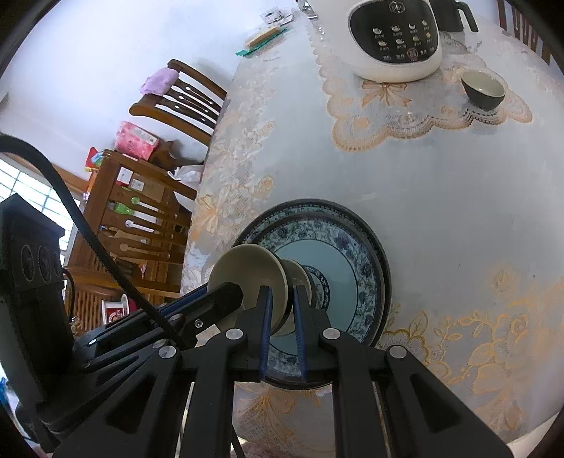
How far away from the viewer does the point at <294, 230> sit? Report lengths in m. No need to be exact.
About 0.20 metres from the camera.

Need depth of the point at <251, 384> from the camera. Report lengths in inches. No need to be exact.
The point at <251, 384> sits about 8 inches away.

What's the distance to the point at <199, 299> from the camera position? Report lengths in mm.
Depth: 119 millimetres.

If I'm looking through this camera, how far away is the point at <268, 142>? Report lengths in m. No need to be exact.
It's roughly 0.30 metres from the lens.

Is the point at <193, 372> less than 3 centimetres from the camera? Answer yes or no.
no

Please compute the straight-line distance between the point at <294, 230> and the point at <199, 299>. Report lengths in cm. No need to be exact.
11 centimetres or so.

